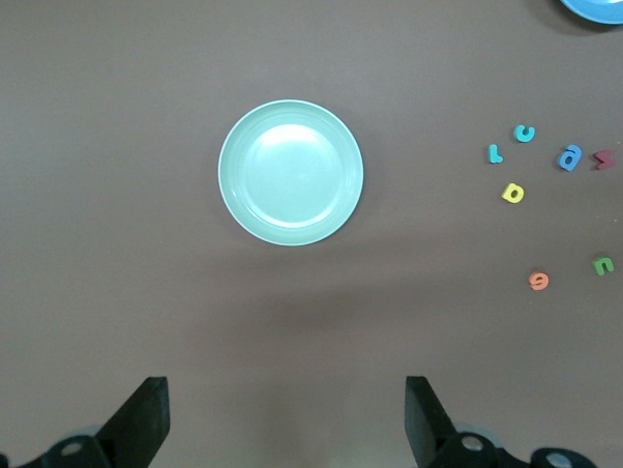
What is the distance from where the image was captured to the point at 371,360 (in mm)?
619

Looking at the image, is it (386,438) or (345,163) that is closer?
(345,163)

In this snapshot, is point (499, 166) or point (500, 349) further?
point (500, 349)

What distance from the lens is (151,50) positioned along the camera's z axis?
54.3cm

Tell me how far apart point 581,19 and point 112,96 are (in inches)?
25.18

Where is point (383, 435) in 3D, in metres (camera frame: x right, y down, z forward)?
(0.116, 0.324, 0.642)

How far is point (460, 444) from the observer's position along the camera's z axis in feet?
0.341

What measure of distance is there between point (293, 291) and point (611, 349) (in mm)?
493

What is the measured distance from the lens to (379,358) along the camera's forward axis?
0.617 m

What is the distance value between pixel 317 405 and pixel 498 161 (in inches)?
18.01

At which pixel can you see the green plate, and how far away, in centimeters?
[292,173], 56.2 centimeters

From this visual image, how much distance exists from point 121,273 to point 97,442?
0.549 m

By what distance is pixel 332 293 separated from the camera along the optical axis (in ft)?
1.969

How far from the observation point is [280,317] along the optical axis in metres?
0.610

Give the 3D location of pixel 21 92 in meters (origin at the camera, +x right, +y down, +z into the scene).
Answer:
(-0.406, -0.198, 0.558)

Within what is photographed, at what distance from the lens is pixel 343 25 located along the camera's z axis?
1.740ft

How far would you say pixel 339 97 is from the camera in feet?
1.798
